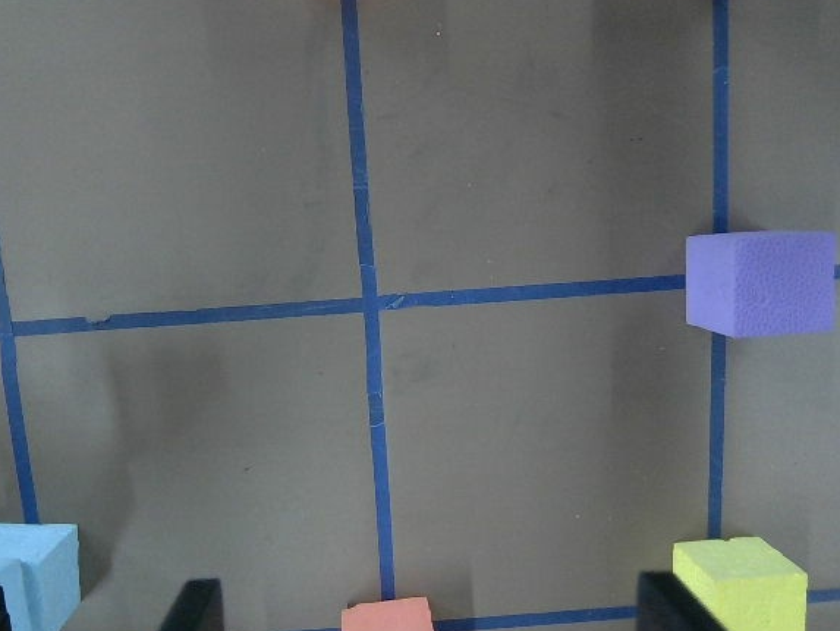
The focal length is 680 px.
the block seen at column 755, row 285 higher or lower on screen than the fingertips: Higher
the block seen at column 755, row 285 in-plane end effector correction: Right: 8 inches; up: 3 inches
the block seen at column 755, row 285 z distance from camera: 16 inches
